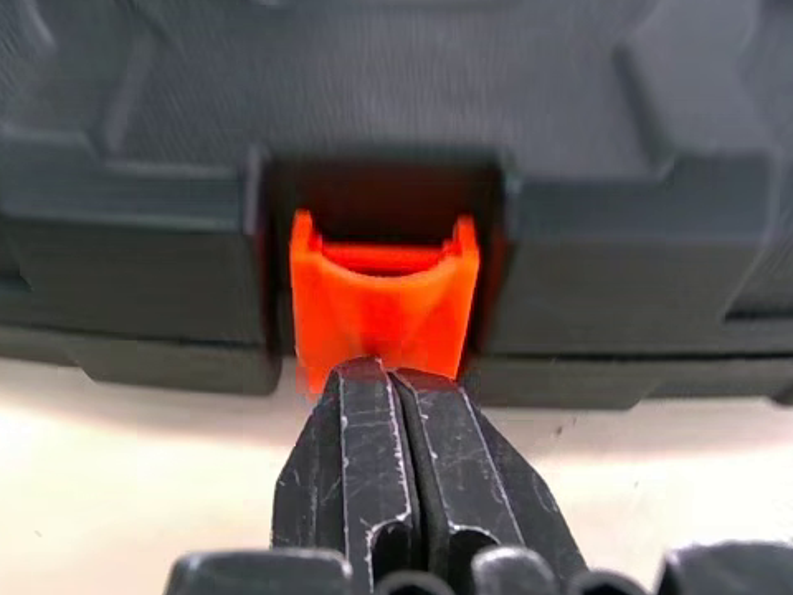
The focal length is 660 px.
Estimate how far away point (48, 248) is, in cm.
9.2
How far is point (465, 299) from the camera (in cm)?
9.3
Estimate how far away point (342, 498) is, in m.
0.063
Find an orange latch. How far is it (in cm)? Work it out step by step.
Position in the image: (382, 301)
Edge pixels: (291, 303), (473, 303)
Apparent size = 473 − 291 = 182 px
Actual size ≈ 2.6 cm
Depth = focal length × actual size ÷ apparent size = 660 × 2.6 ÷ 182 = 9.4 cm
